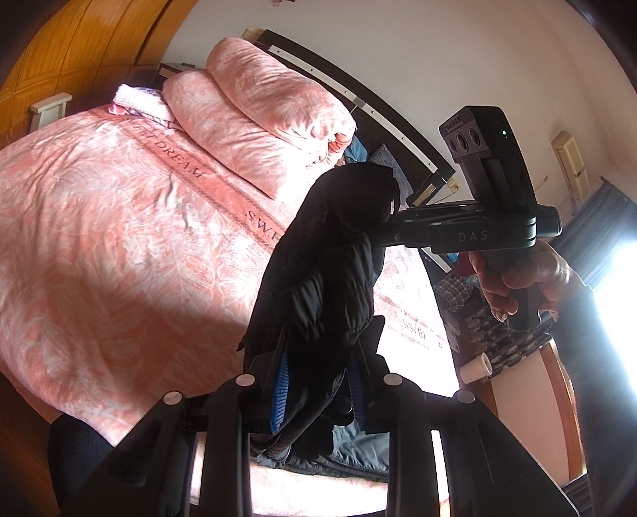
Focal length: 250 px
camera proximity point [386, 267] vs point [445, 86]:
Point [386, 267]
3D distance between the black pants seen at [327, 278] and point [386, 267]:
90.1 cm
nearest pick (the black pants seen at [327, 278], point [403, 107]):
The black pants seen at [327, 278]
